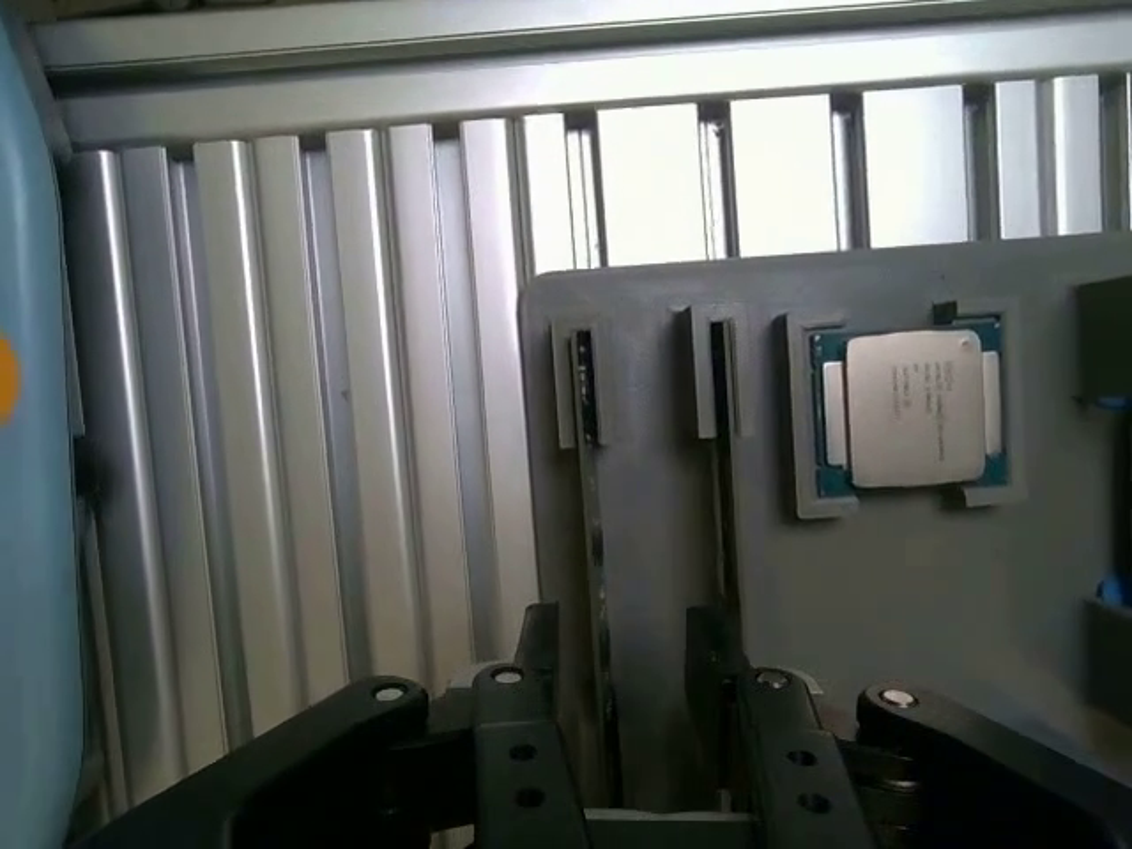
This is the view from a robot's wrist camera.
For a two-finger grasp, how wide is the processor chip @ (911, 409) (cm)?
approximately 3.7 cm
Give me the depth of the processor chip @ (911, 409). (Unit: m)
approximately 0.188 m
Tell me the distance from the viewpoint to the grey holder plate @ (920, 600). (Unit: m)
approximately 0.205 m
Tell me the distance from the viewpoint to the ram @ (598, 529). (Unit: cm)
approximately 20.3 cm
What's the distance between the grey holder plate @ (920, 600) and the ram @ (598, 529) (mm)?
approximately 98 mm
